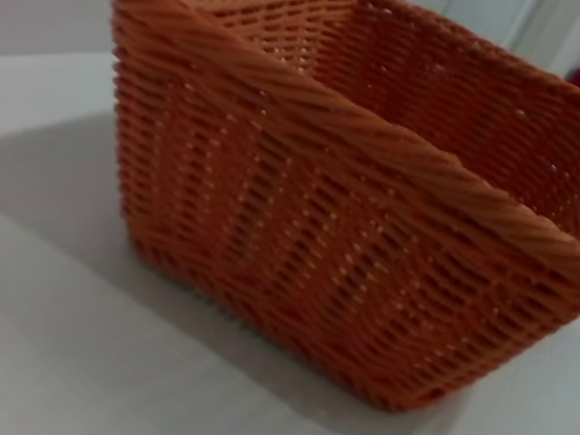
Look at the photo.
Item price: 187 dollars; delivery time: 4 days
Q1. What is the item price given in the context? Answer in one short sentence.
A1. The item price is 187 dollars.

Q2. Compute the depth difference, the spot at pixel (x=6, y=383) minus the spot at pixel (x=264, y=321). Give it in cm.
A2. -6.5

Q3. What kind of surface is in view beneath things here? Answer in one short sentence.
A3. It is a plain, smooth white or light grey surface.

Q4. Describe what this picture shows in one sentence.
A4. A reddish-orange woven wicker basket with a thick braided rim sits on a plain white surface, seen close up at a tilted angle.

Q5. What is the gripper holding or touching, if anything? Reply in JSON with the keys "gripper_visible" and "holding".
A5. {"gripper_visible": false, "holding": null}

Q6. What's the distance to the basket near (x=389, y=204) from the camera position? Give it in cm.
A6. 24.6

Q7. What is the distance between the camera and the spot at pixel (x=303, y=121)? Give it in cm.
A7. 24.7

